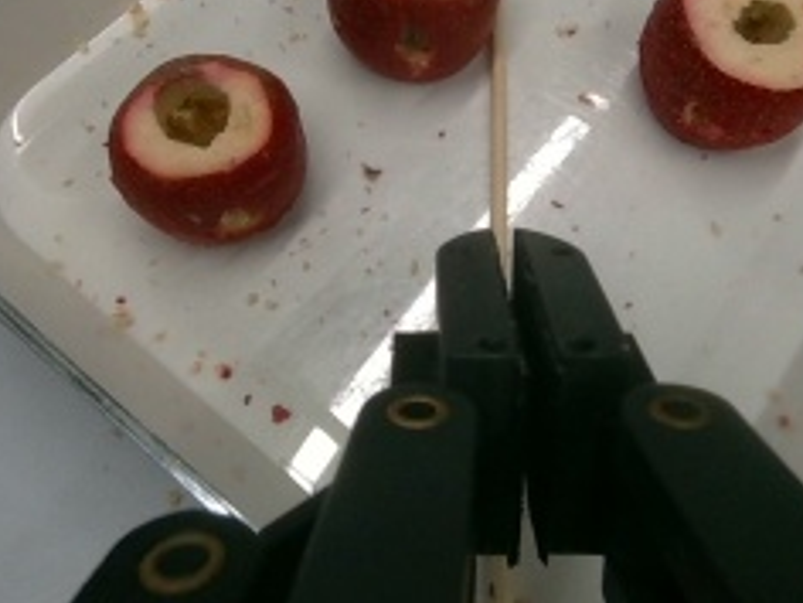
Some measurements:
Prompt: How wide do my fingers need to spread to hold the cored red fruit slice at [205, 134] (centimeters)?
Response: About 2.7 cm.

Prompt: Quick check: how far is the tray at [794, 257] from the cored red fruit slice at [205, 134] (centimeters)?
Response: About 9.6 cm.

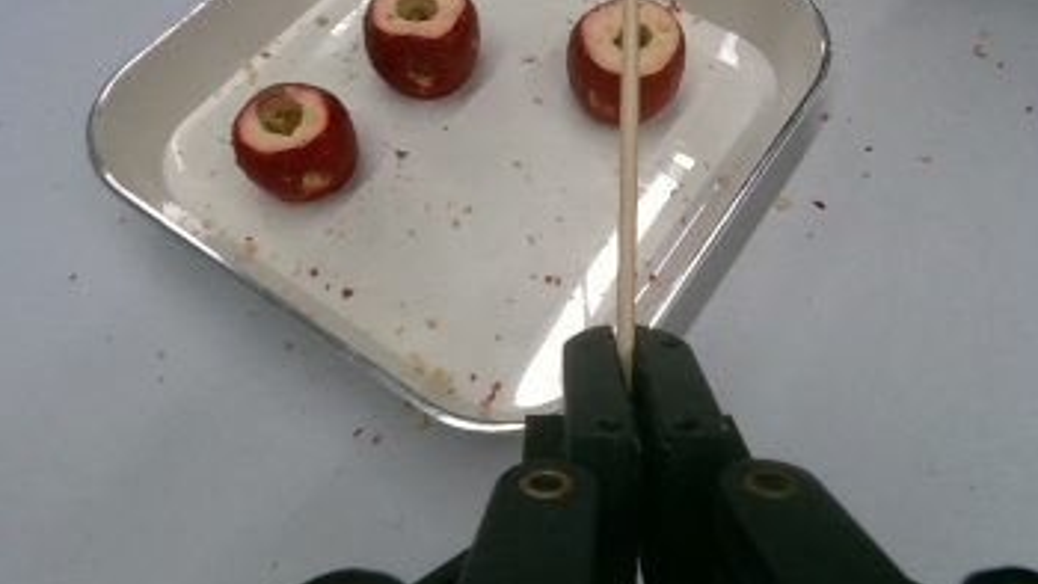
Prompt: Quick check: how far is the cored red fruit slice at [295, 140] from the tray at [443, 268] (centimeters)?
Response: About 4.5 cm.

